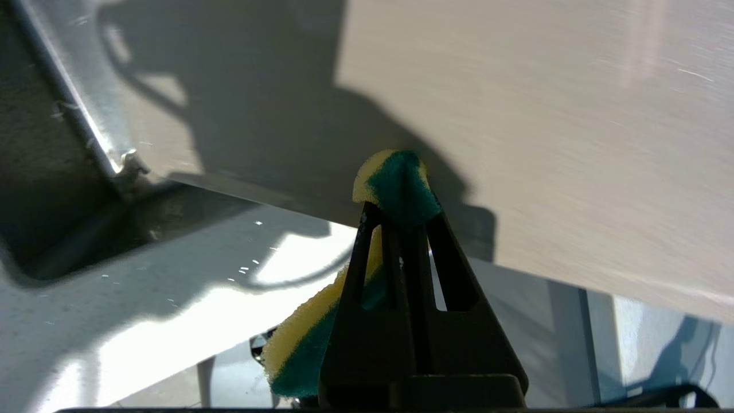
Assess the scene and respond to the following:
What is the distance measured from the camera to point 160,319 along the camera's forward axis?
274mm

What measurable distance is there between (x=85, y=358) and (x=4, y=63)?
0.344 m

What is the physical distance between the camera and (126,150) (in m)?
0.437

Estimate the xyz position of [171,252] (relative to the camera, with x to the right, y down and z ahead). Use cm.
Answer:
(-14.2, 2.9, 26.9)

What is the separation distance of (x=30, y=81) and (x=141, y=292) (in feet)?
1.046

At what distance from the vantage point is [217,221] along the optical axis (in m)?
0.278

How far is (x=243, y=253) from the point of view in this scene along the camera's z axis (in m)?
0.285

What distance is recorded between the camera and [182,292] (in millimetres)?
276

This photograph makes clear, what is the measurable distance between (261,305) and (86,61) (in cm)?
37.2

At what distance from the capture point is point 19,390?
25.3 centimetres

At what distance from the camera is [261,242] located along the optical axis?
0.944 ft

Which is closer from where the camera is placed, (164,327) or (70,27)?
(164,327)

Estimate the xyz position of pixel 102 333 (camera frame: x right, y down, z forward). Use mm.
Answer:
(-189, 86, 263)

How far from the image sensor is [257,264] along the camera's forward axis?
0.289m

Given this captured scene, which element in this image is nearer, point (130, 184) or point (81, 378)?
point (81, 378)

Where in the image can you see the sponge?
(395, 183)

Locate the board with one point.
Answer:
[545, 115]

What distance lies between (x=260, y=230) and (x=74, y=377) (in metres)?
0.165
